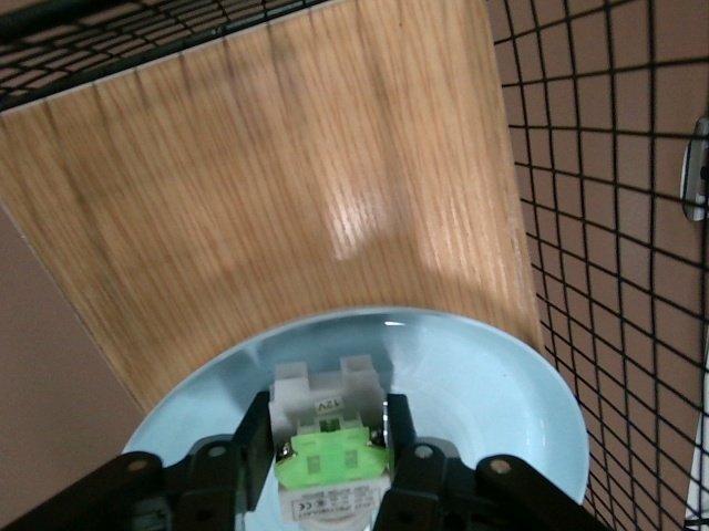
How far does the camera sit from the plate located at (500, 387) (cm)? 16.4 cm
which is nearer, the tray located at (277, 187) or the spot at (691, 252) the tray located at (277, 187)
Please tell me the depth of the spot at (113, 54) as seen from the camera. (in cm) 12.0 cm
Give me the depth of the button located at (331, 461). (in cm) 13.1 cm
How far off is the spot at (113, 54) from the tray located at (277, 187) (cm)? 5.8 cm
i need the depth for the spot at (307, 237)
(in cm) 14.1 cm
